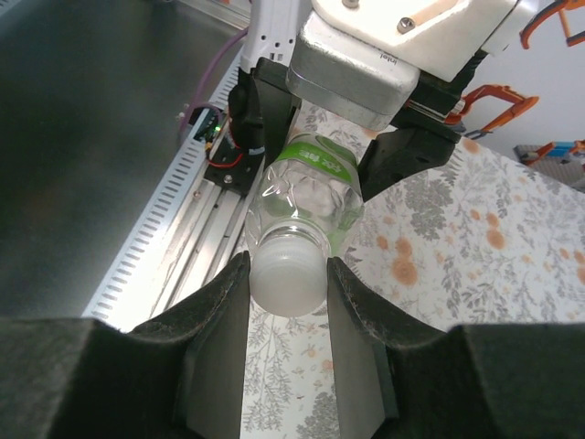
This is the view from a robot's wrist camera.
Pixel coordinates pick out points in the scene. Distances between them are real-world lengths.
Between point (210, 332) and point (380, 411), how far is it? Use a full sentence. As the crow flies, point (380, 411) to point (210, 332) is 0.036 m.
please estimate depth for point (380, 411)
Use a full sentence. The camera sees point (380, 411) at a depth of 0.065 m.
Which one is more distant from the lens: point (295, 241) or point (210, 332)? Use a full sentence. Between point (295, 241) and point (210, 332), the object deeper in the scene is point (295, 241).
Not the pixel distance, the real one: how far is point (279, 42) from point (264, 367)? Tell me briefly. Straight-line distance, point (279, 42) to point (264, 367): 0.391 m.
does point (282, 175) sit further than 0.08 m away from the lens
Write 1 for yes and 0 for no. 1
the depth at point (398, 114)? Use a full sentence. Measured from the camera, point (398, 114) is 0.176 m away.
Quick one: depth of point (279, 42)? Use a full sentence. Looking through the camera, point (279, 42) is about 0.426 m away.
